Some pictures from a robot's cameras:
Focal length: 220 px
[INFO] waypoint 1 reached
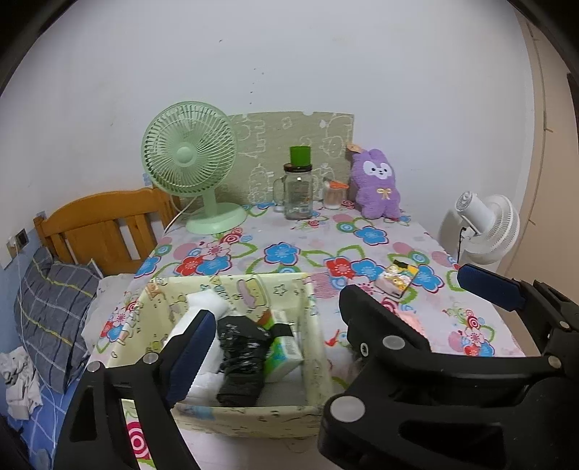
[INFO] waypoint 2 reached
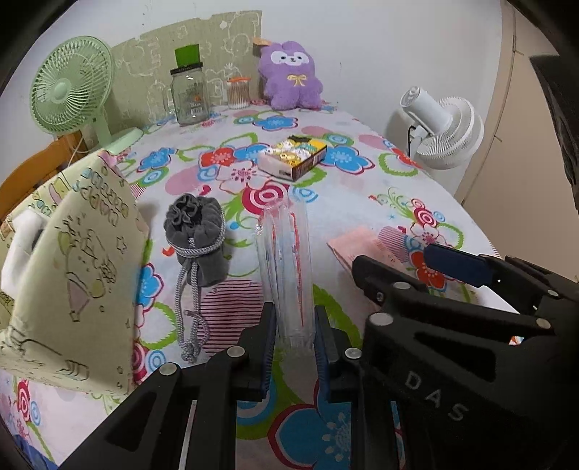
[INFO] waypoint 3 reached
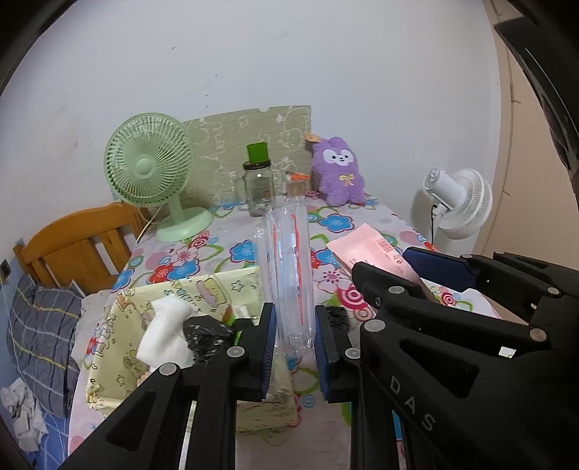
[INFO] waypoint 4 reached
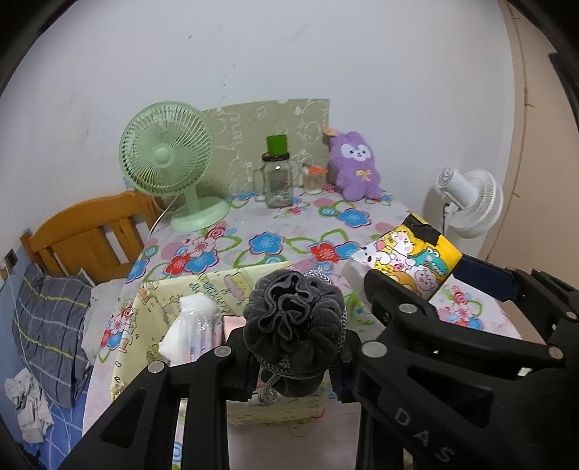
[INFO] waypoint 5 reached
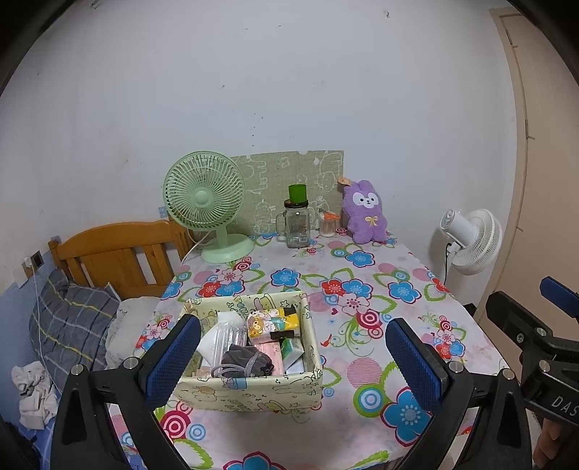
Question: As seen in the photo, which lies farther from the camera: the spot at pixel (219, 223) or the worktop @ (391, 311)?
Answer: the spot at pixel (219, 223)

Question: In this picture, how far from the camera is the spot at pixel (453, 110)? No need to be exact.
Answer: about 606 mm

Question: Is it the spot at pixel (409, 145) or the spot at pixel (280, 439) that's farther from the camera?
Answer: the spot at pixel (409, 145)

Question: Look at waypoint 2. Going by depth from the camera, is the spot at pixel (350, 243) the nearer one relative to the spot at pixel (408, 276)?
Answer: no

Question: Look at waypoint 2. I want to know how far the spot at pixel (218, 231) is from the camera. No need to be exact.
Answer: about 128 mm

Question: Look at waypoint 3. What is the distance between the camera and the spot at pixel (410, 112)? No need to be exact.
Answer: about 608 mm

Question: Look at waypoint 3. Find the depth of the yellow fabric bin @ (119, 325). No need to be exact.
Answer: about 197 mm

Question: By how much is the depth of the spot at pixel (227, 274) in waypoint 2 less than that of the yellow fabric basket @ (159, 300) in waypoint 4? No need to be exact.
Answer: 88 mm

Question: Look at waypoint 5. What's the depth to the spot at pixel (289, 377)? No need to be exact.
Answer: about 209 mm

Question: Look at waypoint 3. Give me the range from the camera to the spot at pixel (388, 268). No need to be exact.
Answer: about 135 mm

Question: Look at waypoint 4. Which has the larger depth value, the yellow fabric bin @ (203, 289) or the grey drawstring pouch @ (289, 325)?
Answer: the yellow fabric bin

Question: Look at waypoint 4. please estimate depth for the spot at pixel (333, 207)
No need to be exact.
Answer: about 568 mm

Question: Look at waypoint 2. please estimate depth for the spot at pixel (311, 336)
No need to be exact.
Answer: about 120 mm

